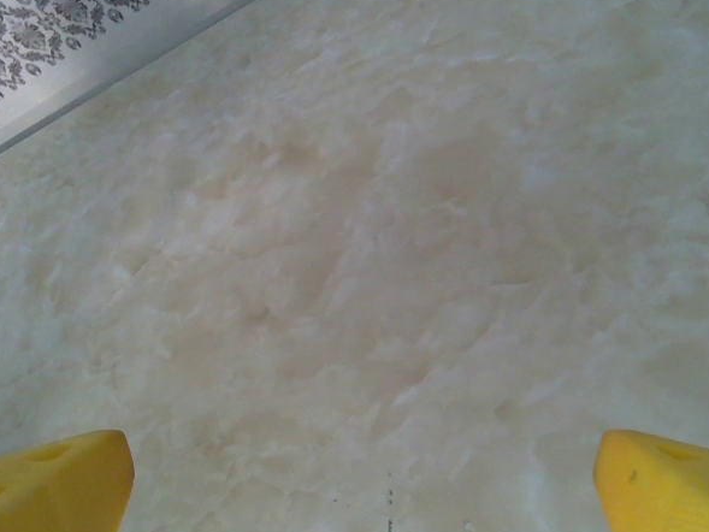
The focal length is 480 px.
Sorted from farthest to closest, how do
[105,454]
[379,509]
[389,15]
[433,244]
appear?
[389,15], [433,244], [379,509], [105,454]

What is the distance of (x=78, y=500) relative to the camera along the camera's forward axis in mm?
78

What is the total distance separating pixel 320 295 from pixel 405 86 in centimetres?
17.0

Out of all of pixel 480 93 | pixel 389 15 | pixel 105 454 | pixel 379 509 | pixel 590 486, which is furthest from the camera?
pixel 389 15

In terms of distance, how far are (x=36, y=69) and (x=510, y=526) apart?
630mm

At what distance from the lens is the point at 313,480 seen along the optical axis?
265mm

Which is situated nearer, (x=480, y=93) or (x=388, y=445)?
(x=388, y=445)

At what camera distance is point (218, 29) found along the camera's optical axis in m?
0.489

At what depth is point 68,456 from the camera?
0.255 feet

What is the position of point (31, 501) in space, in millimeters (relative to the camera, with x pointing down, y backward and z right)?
(34, -67, -46)

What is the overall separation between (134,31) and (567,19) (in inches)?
17.28

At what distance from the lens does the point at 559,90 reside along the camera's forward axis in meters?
0.300

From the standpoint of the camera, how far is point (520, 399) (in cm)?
23.8

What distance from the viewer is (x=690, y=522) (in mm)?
68

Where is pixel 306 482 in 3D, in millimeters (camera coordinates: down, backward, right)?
(123, -266, -27)

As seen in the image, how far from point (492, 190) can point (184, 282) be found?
23.7 cm

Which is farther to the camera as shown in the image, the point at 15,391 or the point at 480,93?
the point at 15,391

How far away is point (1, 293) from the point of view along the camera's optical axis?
46.2 cm

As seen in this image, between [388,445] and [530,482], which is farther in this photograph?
[388,445]

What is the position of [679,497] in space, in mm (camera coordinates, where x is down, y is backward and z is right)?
(35, -70, 49)

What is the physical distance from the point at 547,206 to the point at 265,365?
0.654 feet

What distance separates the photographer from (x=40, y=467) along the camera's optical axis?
74 millimetres

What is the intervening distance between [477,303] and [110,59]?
0.505 m
